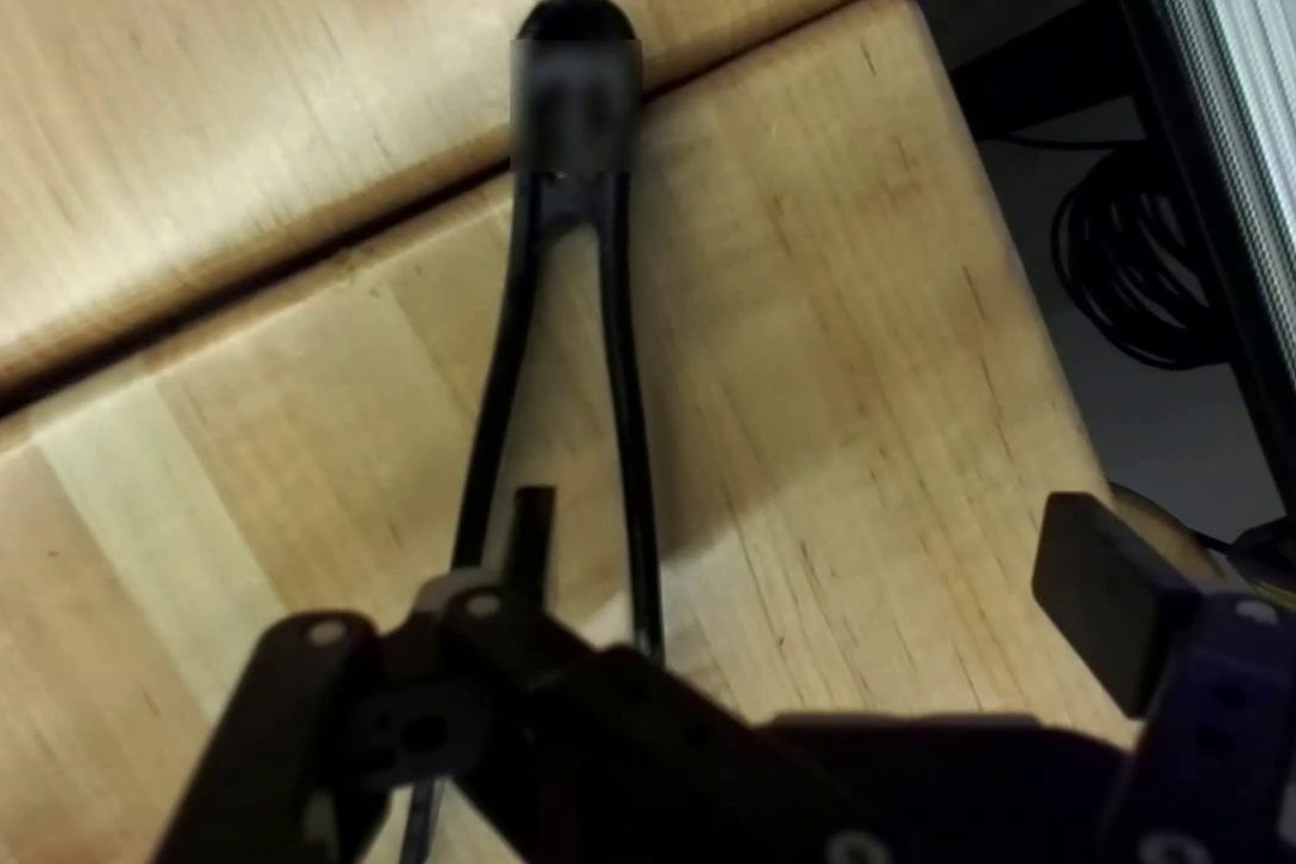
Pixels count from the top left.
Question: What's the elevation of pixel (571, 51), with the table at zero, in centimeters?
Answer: 1.7

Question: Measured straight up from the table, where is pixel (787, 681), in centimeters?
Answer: 0.0

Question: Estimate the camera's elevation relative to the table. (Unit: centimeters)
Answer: 18.8

